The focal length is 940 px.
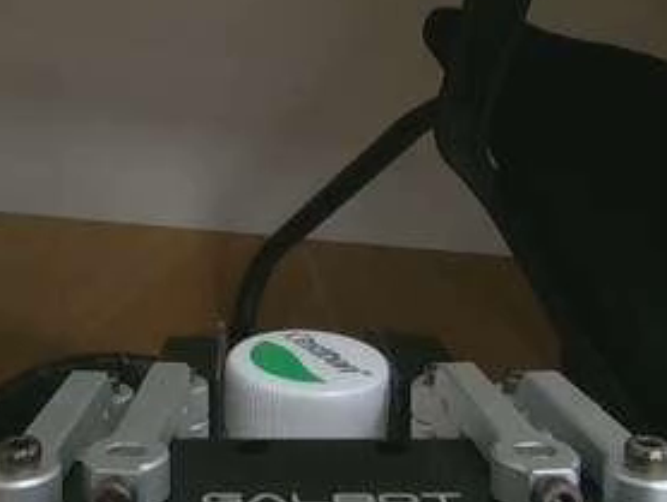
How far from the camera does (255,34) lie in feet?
2.986

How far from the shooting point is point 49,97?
0.871 meters

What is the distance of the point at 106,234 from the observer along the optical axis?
1001 mm

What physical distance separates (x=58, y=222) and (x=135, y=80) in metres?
0.192

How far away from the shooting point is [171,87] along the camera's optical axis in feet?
3.005

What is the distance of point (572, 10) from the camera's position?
3.396 feet

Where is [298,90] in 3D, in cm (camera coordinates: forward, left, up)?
(97.7, 3.7, 17.0)

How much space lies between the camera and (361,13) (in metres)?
0.939

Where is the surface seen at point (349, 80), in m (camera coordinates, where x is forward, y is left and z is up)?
(0.996, -0.016, 0.183)

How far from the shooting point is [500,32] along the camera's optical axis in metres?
0.610

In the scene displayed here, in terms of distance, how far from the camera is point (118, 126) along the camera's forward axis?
0.929m

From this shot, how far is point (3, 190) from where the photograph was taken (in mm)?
938

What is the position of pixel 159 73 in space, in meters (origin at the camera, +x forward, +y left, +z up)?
(0.898, 0.171, 0.174)
